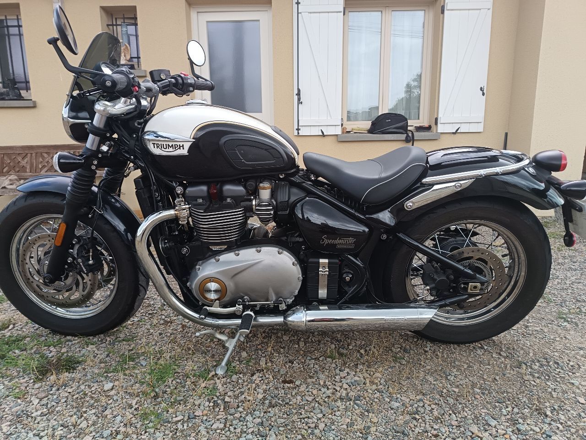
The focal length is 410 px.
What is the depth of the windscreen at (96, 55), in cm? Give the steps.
Opposite edges: (112, 34), (82, 90)
Actual span ≈ 20.8 cm
Apparent span = √((112 − 82)² + (90 − 34)²) = 64 px
Depth = focal length × actual span / apparent span = 410 × 20.8 / 64 = 133.2 cm
